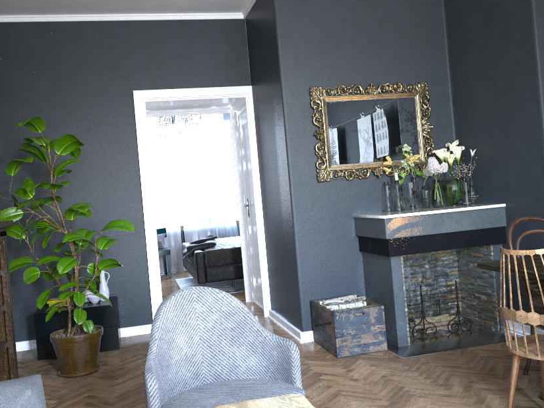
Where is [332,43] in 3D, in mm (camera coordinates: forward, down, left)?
(4754, -1313, -495)

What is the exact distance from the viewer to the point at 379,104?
482 cm

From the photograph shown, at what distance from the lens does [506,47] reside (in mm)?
4237

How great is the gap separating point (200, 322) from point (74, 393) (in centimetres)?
182

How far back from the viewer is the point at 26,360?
16.0ft

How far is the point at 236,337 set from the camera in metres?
2.55

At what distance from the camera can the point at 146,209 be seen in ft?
18.0

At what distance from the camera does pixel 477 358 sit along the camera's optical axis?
152 inches

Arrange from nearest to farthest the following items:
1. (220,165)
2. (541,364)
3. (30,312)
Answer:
1. (541,364)
2. (30,312)
3. (220,165)

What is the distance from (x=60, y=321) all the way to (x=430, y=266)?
3.10 m

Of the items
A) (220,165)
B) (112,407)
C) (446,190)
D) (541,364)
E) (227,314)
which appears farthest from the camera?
(220,165)

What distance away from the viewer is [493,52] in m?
4.38

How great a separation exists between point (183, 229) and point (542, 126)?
721 centimetres

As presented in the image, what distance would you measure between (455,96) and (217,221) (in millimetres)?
5928

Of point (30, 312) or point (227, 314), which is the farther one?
point (30, 312)

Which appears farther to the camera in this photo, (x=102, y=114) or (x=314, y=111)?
(x=102, y=114)

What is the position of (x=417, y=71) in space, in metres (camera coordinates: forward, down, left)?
(4.93, -1.12, -1.23)

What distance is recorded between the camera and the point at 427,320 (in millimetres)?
4543

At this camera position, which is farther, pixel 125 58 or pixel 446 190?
pixel 125 58

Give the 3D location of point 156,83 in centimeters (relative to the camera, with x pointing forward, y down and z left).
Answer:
(554, -115, 110)

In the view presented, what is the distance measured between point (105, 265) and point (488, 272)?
2.91 metres

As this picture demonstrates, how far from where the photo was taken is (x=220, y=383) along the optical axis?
2.46 meters

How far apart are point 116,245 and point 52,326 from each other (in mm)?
955
